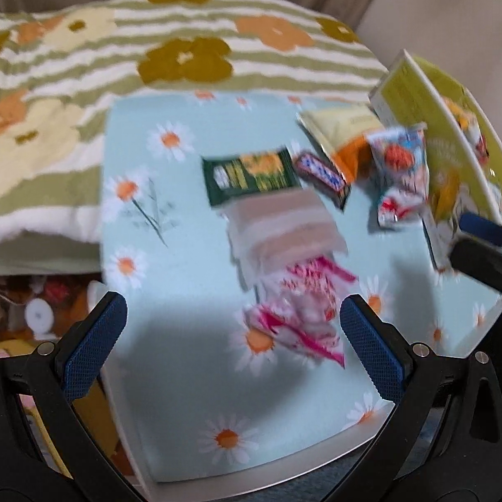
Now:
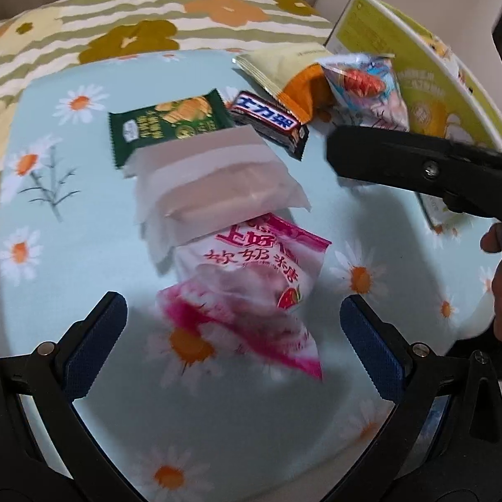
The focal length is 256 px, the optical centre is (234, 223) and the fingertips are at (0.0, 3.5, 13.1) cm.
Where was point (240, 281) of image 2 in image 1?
[304, 302]
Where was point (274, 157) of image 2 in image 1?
[329, 217]
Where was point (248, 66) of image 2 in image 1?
[309, 124]
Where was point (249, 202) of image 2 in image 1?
[310, 249]
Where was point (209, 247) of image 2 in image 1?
[282, 276]
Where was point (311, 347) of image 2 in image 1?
[340, 345]
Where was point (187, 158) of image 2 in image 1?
[272, 215]
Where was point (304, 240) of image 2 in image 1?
[340, 274]
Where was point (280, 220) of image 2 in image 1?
[326, 259]
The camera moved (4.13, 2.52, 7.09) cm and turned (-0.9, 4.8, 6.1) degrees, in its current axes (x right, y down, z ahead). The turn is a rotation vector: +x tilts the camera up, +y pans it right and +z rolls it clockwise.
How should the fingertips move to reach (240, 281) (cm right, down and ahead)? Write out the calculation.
Same point in image 1: (304, 302)
Lens distortion: too large to triangulate
Depth by eye ≈ 11.8 cm
Right of the camera = (x − centre x) × depth ÷ focal length = (240 − 234) × 11.8 ÷ 256 = 0.3 cm
Down from the camera = (y − centre y) × depth ÷ focal length = (281 − 223) × 11.8 ÷ 256 = 2.7 cm
Offset = (right, down, depth) − fingertips = (0.3, 2.7, 11.8) − (0.0, 3.5, 13.1) = (0.3, -0.8, -1.3) cm
Between the fingers? maybe
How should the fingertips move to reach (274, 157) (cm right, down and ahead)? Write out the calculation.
Same point in image 1: (329, 217)
Lens distortion: small
Corrected for the turn = (329, 217) rotated by (0.9, -4.8, -6.1) degrees = (304, 205)
Disparity in y = 205 − 157 = 48 px
Pixels from centre = 205 − 223 = -18 px
Depth = (focal length × move down − pixels from centre × move ahead) ÷ disparity = (256 × 2.52 − (-18) × 7.09) ÷ 48 = (645.12 − (-127.62)) ÷ 48 = 772.74 ÷ 48 = 16.1 cm
Right of the camera ≈ 2.6 cm
Down from the camera ≈ -4.3 cm
Offset = (right, down, depth) − fingertips = (2.6, -4.3, 16.1) − (0.0, 3.5, 13.1) = (2.6, -7.8, 3.0) cm
Between the fingers? no
